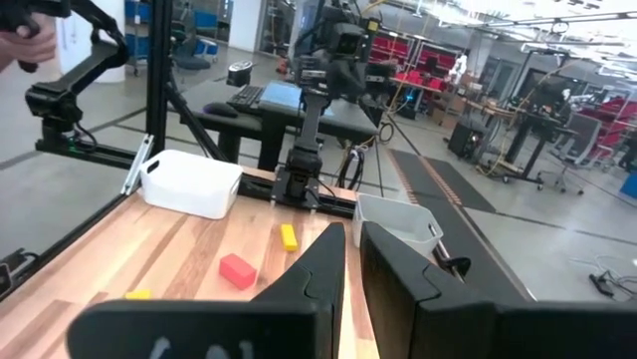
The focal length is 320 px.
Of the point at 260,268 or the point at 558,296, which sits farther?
the point at 558,296

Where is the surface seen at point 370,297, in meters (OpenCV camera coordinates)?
(0.014, 0.034, 0.095)

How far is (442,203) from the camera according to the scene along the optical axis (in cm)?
323.4

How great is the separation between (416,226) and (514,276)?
6.506ft

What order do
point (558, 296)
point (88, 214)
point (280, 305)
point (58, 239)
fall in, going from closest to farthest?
point (280, 305) < point (58, 239) < point (88, 214) < point (558, 296)

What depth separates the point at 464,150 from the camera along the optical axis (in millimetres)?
4912

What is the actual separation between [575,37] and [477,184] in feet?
8.54

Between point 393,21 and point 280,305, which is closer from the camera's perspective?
point 280,305

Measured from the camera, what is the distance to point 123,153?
0.84 meters

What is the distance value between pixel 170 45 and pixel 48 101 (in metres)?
0.31

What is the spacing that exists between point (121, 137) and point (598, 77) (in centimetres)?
589.7

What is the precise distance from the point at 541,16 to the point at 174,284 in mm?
5719

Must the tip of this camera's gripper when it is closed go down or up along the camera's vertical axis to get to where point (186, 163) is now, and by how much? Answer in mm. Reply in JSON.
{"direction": "up", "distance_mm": 62}

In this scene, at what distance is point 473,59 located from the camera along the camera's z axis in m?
4.96

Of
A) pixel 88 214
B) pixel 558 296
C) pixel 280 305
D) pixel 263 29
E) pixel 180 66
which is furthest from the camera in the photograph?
pixel 263 29

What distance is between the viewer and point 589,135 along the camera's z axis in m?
4.31

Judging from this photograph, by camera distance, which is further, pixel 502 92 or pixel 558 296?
pixel 502 92

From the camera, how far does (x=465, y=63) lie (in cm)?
496.8

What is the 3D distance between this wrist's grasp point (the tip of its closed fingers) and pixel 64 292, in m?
0.55

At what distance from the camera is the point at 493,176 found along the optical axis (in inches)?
178.72

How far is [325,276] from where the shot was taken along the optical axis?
0.227ft

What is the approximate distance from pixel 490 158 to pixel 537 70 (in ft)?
4.58

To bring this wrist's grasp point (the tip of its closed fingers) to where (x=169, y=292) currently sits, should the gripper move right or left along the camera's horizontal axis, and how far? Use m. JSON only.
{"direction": "left", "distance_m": 0.254}

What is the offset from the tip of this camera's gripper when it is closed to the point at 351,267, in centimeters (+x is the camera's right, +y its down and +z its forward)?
(5.0, 16.3, 57.2)

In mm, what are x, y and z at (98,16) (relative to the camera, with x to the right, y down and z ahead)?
(-551, -403, 784)

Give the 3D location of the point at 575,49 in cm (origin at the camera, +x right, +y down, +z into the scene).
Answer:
(351.3, -183.3, 446.0)

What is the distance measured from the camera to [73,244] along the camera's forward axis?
55.1cm
